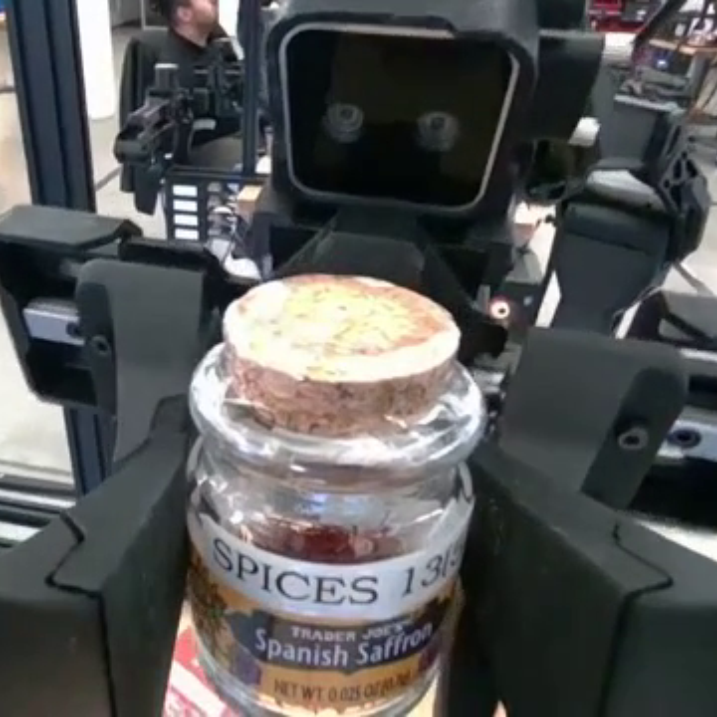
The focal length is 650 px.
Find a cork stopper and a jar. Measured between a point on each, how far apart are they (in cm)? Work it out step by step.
Cork stopper: at (343, 341), depth ≈ 8.0 cm
Jar: at (327, 516), depth ≈ 7.8 cm
Difference in the image plane ≈ 2.1 cm
Depth difference = 8.0 - 7.8 = 0.2 cm
Total distance = √(difference in the image plane² + depth difference²) = √(2.1² + 0.2²) = 2.1 cm
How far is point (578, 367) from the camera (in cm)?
12.0
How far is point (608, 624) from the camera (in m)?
0.06
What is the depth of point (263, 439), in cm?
7.7
